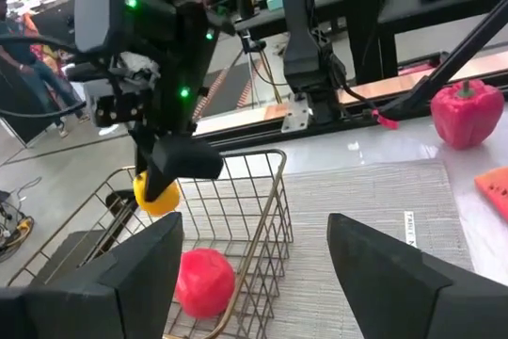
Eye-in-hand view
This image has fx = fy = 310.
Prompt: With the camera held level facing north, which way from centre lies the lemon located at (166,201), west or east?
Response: West.

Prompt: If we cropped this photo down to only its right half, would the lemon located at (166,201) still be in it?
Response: No.

